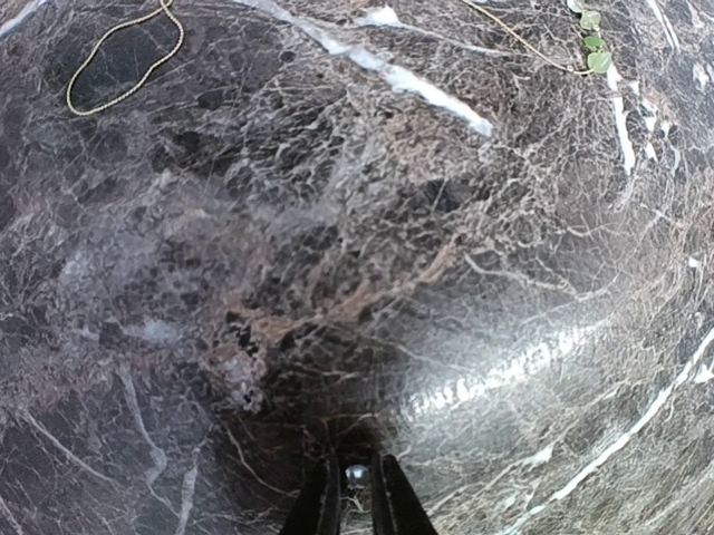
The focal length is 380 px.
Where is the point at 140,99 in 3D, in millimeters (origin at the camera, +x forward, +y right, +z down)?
(80, -52, -42)

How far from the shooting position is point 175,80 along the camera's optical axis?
8.1 cm

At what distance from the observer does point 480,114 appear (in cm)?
9.0

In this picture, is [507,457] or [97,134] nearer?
[97,134]

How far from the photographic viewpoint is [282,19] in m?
0.082

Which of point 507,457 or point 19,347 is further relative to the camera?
point 507,457

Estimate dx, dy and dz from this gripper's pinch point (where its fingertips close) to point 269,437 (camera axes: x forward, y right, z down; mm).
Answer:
(0, -23, -10)

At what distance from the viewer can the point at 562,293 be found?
0.323 feet

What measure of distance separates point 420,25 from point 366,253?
6.3cm

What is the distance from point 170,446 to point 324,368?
49 millimetres

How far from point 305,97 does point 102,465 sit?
11.8cm

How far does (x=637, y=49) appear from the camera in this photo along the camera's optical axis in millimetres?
95

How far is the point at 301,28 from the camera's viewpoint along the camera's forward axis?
0.083m

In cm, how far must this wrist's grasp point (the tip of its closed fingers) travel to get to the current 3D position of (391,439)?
1.3

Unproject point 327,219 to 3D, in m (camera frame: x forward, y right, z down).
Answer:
(0.089, -0.005, -0.012)

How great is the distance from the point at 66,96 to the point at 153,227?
47 millimetres

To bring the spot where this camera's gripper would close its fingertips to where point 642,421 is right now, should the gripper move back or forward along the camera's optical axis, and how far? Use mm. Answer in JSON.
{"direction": "forward", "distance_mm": 17}

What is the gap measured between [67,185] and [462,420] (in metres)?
0.124

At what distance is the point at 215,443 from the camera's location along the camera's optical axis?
0.297 ft

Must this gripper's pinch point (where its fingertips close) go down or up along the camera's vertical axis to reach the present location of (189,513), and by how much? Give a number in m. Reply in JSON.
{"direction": "down", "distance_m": 0.019}

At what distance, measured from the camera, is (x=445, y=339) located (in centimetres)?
9.5

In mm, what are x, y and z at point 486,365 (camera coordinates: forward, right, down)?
(97, 38, 26)

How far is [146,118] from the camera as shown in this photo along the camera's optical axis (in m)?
0.081

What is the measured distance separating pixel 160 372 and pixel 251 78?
0.251 ft
